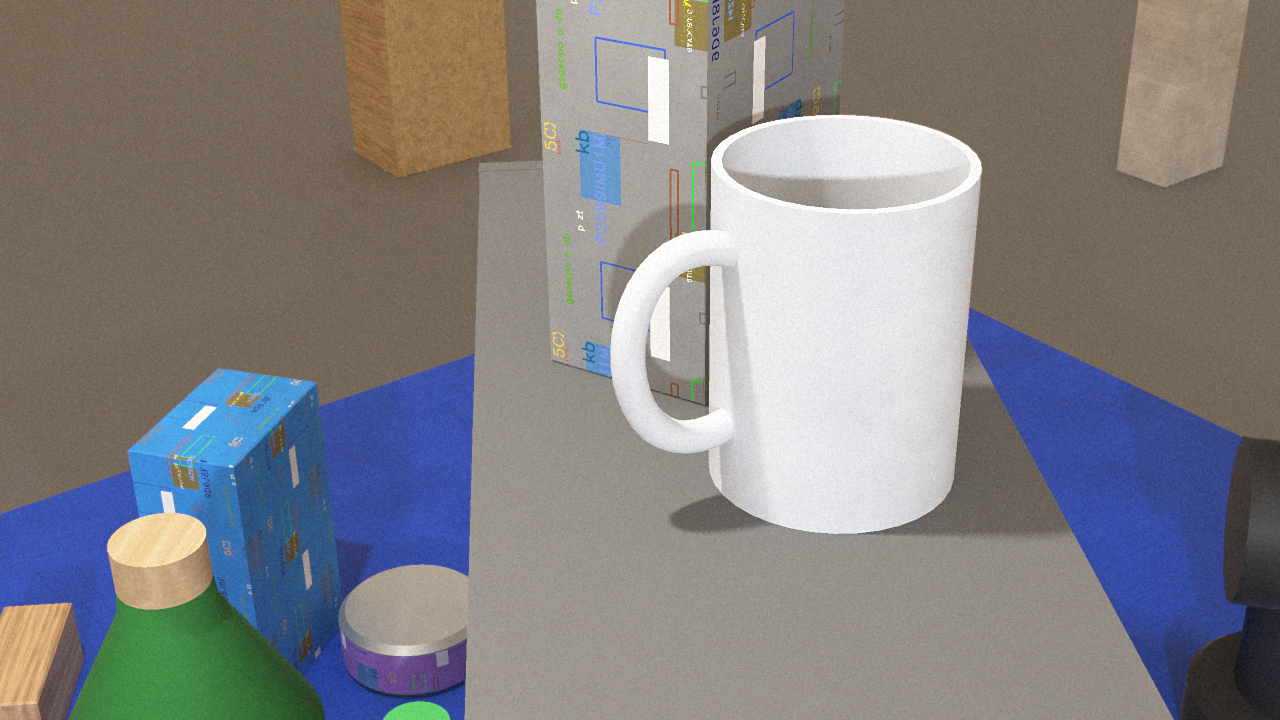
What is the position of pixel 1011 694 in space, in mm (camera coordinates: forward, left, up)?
(429, -95, -86)

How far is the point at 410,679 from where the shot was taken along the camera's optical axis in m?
0.924

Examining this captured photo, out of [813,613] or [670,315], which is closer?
[813,613]

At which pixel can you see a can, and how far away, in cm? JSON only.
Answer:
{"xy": [407, 630], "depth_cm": 93.0}

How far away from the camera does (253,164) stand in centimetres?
363.2

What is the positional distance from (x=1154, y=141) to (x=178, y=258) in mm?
1970

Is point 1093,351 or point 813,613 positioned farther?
point 1093,351

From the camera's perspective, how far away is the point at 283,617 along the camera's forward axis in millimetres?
917

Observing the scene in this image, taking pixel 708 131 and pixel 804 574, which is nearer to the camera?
pixel 804 574

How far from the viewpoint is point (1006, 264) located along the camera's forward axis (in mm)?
3134

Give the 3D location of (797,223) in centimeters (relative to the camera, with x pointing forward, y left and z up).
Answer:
(45.1, -4.2, 3.7)

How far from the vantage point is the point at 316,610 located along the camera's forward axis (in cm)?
95.6

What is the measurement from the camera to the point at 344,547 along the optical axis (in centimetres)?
106.4

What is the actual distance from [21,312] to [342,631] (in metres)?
2.285

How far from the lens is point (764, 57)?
21.11 inches

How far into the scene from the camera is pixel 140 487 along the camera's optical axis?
866 mm

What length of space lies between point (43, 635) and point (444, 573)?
8.78 inches

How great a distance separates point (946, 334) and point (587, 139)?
13.9 centimetres
